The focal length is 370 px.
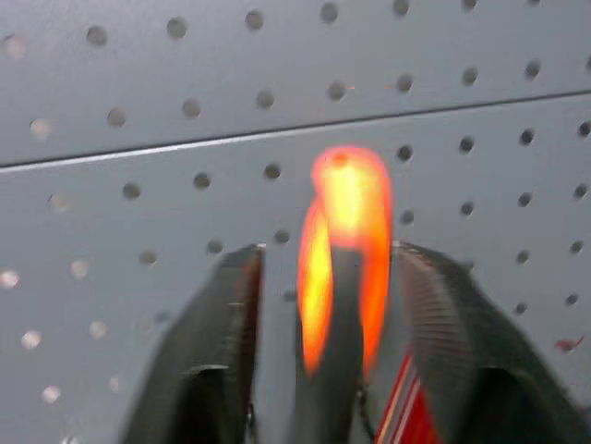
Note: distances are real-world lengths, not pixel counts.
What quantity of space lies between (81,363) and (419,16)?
0.179m

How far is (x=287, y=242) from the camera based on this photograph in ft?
0.457

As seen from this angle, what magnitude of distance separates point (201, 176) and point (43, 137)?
2.11 inches

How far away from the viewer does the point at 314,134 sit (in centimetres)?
13.2

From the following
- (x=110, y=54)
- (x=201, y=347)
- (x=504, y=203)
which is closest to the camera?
(x=201, y=347)

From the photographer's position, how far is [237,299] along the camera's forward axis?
0.074 metres

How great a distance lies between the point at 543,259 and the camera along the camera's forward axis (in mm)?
160

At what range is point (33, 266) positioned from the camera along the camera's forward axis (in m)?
0.125

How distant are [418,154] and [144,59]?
0.104 meters

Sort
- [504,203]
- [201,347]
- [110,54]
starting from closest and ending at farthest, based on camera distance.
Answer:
1. [201,347]
2. [110,54]
3. [504,203]

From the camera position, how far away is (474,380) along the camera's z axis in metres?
0.061

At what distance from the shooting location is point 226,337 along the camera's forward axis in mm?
66

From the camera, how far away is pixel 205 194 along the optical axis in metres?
0.132

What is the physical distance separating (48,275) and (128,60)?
0.080 meters

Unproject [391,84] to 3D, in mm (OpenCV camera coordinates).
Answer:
(36, -52, 134)

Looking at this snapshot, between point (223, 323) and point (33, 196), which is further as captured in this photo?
point (33, 196)

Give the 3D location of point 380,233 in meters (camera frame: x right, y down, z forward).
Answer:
(0.024, 0.002, 0.099)

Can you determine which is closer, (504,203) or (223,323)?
(223,323)

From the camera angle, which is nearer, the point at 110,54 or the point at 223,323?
the point at 223,323

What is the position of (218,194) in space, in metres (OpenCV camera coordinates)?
(-0.028, -0.011, 0.133)

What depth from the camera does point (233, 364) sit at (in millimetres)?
62

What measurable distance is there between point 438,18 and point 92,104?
0.126m
